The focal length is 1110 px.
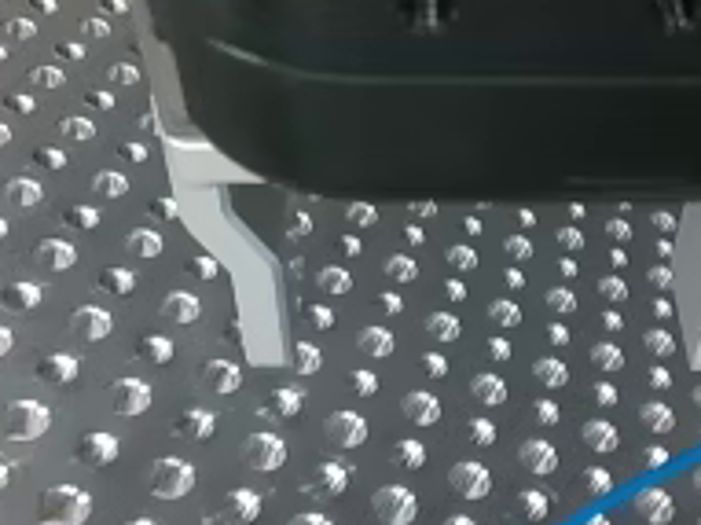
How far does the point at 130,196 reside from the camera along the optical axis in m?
0.26

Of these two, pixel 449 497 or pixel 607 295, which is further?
pixel 607 295

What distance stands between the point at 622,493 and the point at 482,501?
0.110 ft

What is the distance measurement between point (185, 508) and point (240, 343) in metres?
0.04

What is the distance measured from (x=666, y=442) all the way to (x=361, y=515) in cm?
8.5

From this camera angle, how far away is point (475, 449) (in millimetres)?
239

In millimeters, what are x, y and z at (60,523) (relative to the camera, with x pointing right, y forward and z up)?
(-50, 196, -45)

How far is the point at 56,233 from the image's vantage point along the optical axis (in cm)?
24.6

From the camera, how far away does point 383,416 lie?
0.24 m

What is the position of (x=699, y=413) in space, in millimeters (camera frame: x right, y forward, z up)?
(86, 271, -37)

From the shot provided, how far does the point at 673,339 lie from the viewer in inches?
11.41

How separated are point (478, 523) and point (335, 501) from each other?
3.0cm

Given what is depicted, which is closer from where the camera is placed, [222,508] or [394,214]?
[222,508]

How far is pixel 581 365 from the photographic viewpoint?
27.1 cm

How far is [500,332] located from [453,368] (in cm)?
2.1

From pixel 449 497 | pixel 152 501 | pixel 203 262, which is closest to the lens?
pixel 152 501

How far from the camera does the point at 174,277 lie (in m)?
0.25

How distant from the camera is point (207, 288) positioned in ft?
0.81

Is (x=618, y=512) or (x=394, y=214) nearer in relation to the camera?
(x=618, y=512)

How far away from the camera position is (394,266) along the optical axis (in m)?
0.28

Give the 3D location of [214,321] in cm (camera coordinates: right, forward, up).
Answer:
(-2.9, 24.3, -1.3)

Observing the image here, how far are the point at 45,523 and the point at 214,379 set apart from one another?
0.05 m

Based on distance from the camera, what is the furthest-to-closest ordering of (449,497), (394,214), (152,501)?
(394,214)
(449,497)
(152,501)
